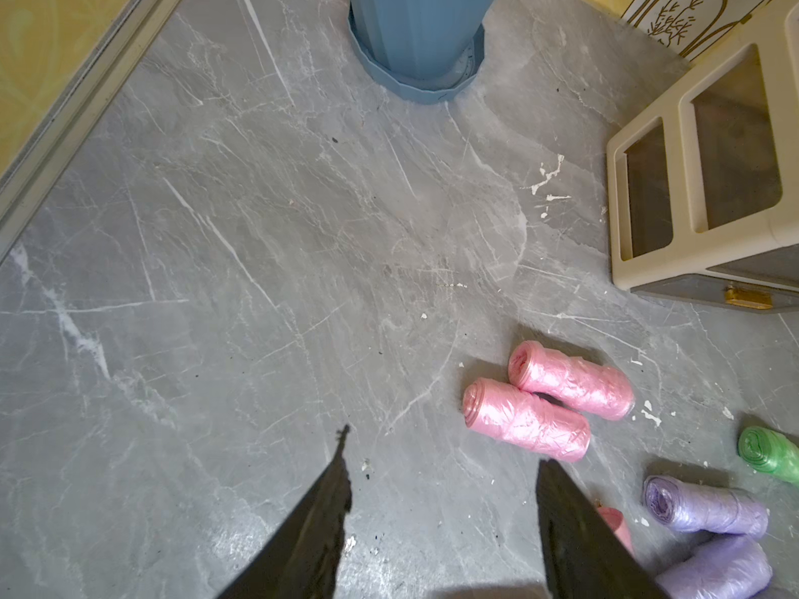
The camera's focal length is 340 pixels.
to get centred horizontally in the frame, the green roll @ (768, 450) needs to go left.
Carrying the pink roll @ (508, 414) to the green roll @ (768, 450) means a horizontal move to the right in the frame.
